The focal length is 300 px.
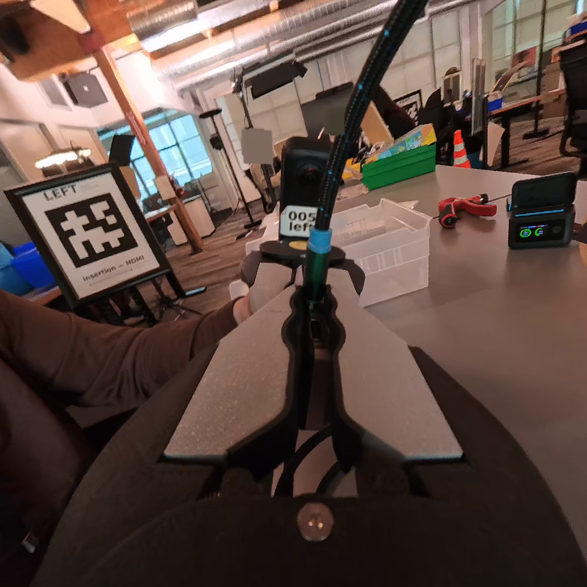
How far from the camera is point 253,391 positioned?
7.8 centimetres

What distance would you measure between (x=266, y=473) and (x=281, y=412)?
1.6 centimetres

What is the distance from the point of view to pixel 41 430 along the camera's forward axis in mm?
362

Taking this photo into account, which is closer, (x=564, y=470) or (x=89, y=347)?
(x=564, y=470)

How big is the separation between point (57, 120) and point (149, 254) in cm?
588.1

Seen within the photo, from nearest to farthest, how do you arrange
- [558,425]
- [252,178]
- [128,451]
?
1. [128,451]
2. [558,425]
3. [252,178]

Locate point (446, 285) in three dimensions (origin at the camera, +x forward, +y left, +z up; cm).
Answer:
(41.9, -22.4, 1.0)

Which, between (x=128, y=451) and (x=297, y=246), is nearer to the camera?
(x=128, y=451)

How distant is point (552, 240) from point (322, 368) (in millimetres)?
477

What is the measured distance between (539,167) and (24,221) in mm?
4583

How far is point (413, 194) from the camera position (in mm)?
956

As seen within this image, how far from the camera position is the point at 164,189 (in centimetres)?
492.6

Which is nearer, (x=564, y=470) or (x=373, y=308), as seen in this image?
(x=564, y=470)

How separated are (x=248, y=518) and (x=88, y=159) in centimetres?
239.2

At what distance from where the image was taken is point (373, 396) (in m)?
0.075

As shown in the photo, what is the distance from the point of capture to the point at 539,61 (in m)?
4.668

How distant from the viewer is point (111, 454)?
6.4 cm

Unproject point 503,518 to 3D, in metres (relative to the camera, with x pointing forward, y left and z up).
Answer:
(0.048, -0.038, -0.041)

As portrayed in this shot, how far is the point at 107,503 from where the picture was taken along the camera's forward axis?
0.181ft

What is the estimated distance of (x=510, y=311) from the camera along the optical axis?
32.6 cm

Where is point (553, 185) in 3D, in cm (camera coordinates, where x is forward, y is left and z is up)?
(42.0, -37.9, 15.5)

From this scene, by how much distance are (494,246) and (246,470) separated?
549 millimetres

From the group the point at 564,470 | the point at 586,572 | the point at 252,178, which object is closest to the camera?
the point at 586,572
